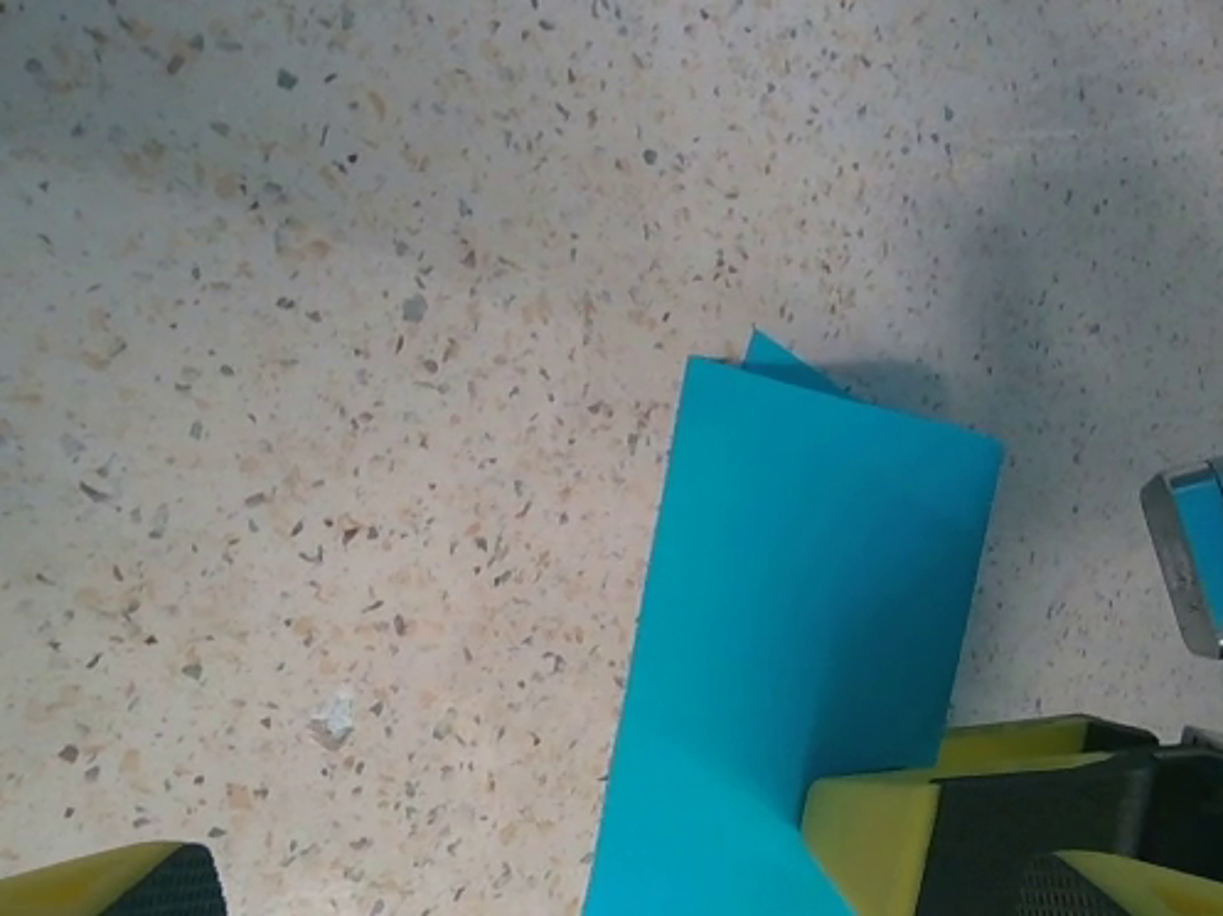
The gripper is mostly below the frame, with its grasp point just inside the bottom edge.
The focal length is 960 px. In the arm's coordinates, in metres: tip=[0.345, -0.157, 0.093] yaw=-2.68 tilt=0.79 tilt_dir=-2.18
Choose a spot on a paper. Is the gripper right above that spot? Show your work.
Paper: pixel (803, 641)
Where the gripper would land: (282, 704)
Error right in the image ≈ 0.114 m
Error up in the image ≈ -0.003 m
Image right, in the arm's axes = (cos(yaw), sin(yaw)) = (cos(-2.68), sin(-2.68)) = (-0.895, -0.445)
Image up, in the arm's axes = (-sin(yaw), cos(yaw)) = (0.445, -0.895)
Move = error right × image right + error up × image up = 0.114 × (-0.895, -0.445) + (-0.003) × (0.445, -0.895) = (-0.103, -0.048) m
Target = tip + move = (0.345, -0.157) + (-0.103, -0.048) = (0.242, -0.205) m
Distance to move = √((-0.103)² + (-0.048)²) = 0.114 m
Lined up (within 0.02 m)? 0.114 ≥ 0.02, so no
